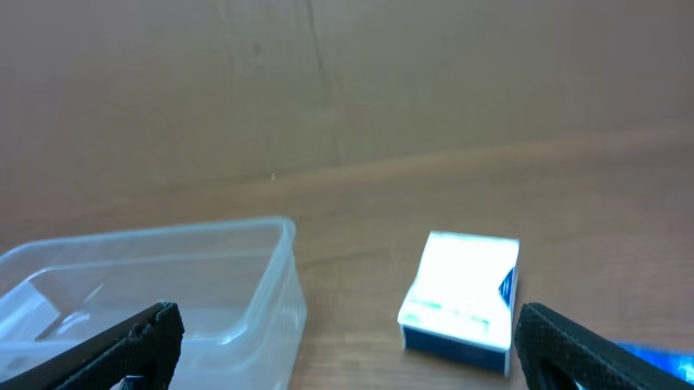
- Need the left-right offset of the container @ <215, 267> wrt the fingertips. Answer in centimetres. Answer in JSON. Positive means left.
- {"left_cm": 13.1}
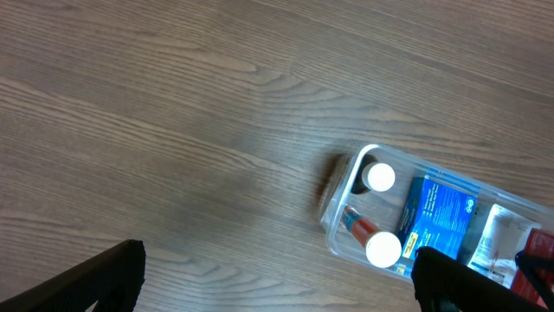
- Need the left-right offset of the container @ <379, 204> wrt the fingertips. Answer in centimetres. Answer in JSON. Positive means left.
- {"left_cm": -14.8}
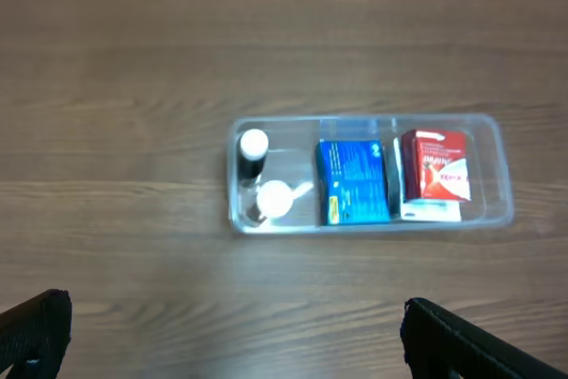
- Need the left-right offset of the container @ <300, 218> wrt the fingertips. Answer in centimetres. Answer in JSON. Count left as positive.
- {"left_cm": -8.7}
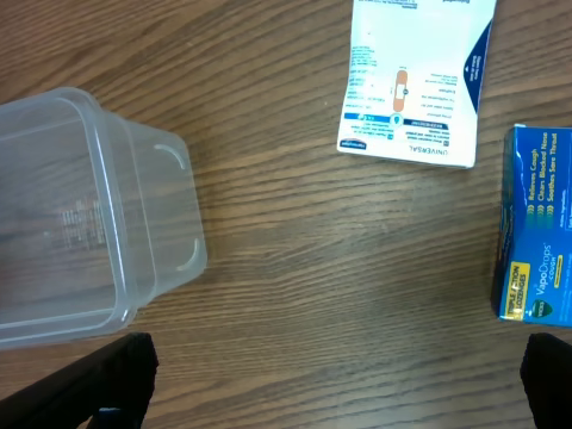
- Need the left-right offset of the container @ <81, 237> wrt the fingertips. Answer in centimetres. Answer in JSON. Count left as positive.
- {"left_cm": 21.5}
